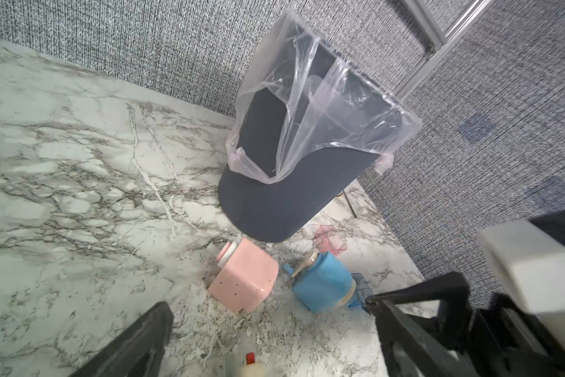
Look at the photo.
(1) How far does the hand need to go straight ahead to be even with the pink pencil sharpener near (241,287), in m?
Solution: About 0.109 metres.
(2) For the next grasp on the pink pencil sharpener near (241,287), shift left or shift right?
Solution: Left.
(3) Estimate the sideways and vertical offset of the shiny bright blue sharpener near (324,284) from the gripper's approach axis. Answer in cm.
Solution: Right 8.2 centimetres, down 16.9 centimetres.
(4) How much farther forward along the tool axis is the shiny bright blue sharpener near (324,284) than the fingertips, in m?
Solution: About 0.160 metres.
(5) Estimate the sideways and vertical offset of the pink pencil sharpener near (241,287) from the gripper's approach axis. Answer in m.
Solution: Left 0.033 metres, down 0.114 metres.
